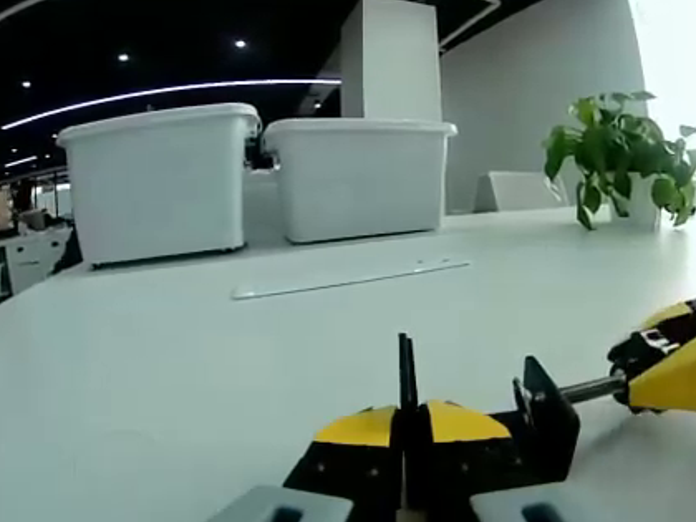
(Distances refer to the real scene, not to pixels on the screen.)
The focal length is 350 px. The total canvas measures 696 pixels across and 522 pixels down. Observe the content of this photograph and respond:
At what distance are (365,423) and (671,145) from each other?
2.666 feet

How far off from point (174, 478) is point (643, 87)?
2741 millimetres

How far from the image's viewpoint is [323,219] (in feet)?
2.27

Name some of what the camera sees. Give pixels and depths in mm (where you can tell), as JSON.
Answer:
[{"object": "potted plant", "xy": [622, 156], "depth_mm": 519}, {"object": "black fixture", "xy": [536, 416], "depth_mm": 95}, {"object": "long flat strip", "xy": [350, 277], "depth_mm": 422}, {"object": "white worktop", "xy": [121, 380]}]

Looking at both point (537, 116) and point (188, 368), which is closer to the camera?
point (188, 368)

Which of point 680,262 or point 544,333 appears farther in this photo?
point 680,262

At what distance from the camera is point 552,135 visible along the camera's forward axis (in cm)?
68.4

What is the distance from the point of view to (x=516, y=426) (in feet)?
0.33

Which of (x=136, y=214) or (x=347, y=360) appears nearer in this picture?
(x=347, y=360)

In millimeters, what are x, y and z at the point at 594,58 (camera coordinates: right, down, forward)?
(1814, -1553, 1826)

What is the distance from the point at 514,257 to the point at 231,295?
37.0cm

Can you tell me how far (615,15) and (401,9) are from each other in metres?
1.90

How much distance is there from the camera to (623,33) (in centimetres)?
148.4

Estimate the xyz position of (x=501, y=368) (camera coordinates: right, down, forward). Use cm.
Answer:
(8.8, 6.6, 18.6)

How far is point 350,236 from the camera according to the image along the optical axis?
2.357ft

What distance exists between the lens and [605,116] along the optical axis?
0.59 metres

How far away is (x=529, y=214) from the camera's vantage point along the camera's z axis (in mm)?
910

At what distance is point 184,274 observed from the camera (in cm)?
50.6
